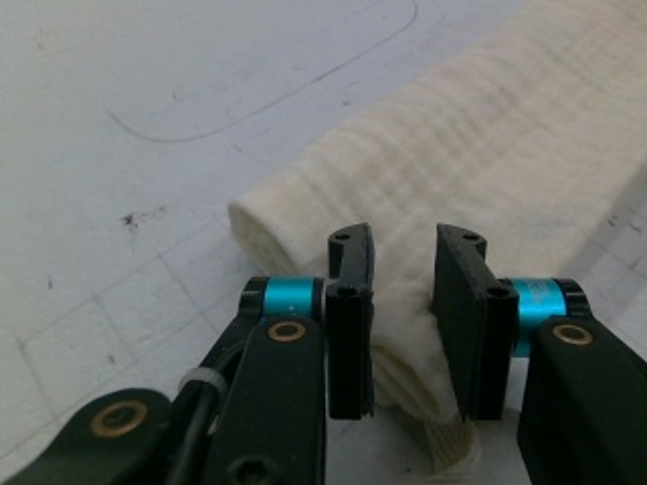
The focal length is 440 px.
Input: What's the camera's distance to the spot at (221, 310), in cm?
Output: 11.8 cm.
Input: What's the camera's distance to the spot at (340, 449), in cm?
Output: 9.7 cm.
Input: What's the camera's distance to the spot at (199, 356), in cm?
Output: 11.1 cm.
